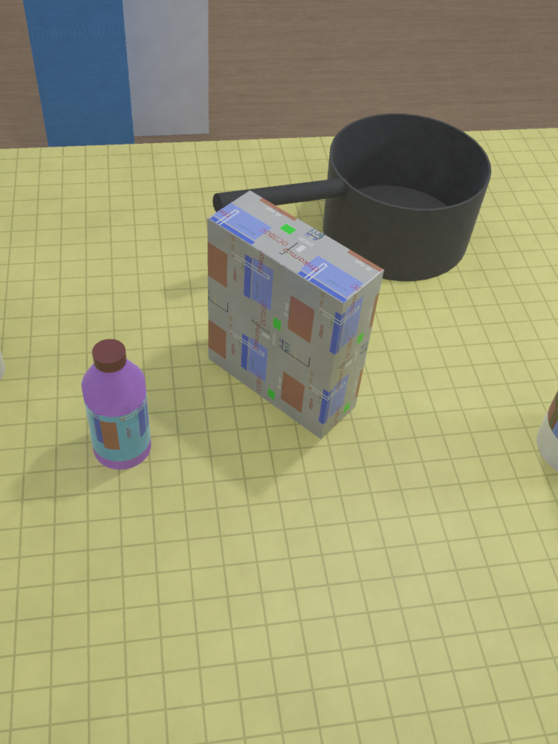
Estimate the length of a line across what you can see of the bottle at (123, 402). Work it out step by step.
Physical size ≈ 5.8 cm
Edge pixels: (85, 407), (147, 400)
Size in the image = √((147 − 85)² + (407 − 400)²) = 62 px
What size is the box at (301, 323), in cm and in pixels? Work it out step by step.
Physical size ≈ 18.4 cm
Edge pixels: (208, 268), (364, 361)
Size in the image = √((364 − 208)² + (361 − 268)²) = 182 px
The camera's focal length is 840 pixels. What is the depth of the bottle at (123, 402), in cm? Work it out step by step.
Distance from the camera = focal length × physical size / size in the image = 840 × 5.8 / 62 = 78.6 cm
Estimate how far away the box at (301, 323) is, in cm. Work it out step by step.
Distance from the camera = focal length × physical size / size in the image = 840 × 18.4 / 182 = 84.9 cm
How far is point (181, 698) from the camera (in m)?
0.70
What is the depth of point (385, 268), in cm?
104.3
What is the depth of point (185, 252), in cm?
106.7
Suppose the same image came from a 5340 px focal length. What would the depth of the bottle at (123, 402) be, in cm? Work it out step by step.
Distance from the camera = focal length × physical size / size in the image = 5340 × 5.8 / 62 = 499.5 cm
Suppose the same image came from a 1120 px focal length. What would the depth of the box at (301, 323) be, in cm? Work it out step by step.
Distance from the camera = focal length × physical size / size in the image = 1120 × 18.4 / 182 = 113.2 cm
